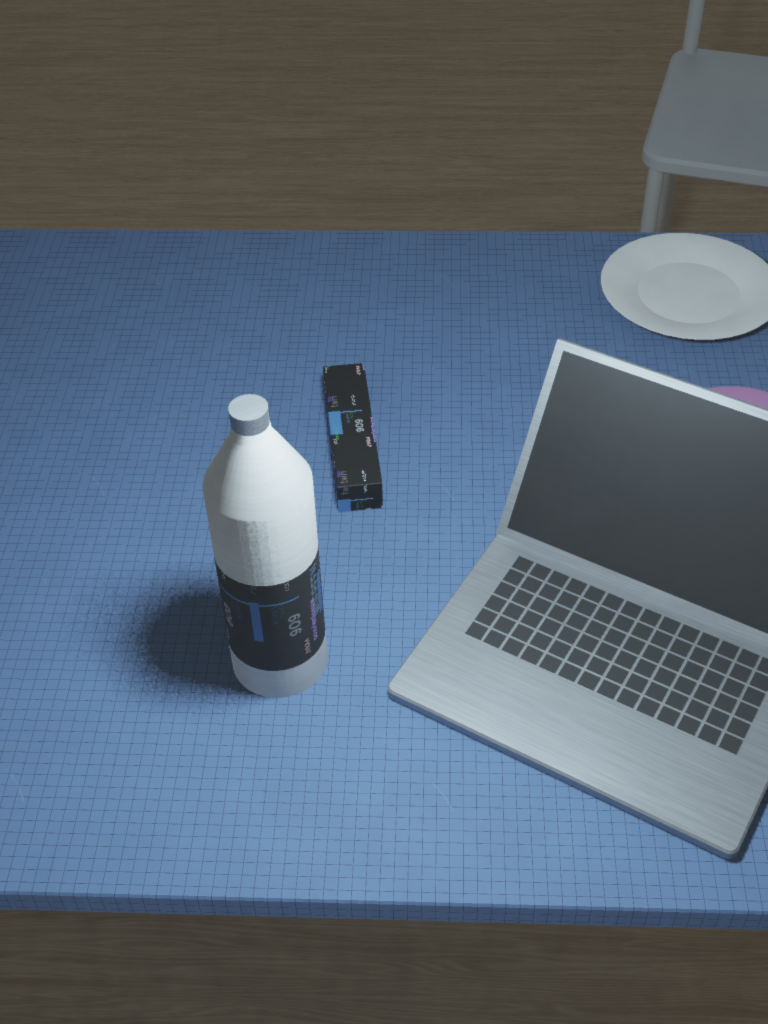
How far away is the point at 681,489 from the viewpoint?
1201 millimetres

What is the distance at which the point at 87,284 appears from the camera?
1612mm

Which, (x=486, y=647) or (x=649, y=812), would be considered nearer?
(x=649, y=812)

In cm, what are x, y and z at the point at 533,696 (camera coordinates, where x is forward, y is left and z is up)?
(115.3, -13.3, -16.4)

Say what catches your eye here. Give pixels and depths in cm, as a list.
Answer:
- box (352, 438): 135.3 cm
- plate (688, 286): 157.8 cm

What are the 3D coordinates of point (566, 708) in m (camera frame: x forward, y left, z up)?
(1.143, -0.161, -0.173)

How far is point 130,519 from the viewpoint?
1330 millimetres

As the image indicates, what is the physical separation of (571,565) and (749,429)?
21.5 cm

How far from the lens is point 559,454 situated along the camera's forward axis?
124.8 centimetres

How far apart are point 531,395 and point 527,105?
2022 millimetres

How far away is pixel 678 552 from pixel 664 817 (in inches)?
10.31

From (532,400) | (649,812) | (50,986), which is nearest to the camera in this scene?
(649,812)

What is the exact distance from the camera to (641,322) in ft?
4.965

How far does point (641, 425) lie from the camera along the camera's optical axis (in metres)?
1.209

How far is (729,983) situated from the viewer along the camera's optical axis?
1685 millimetres

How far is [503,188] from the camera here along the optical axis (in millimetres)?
2995

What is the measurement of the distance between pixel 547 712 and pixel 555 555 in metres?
0.185

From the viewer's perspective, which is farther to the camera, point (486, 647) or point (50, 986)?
point (50, 986)
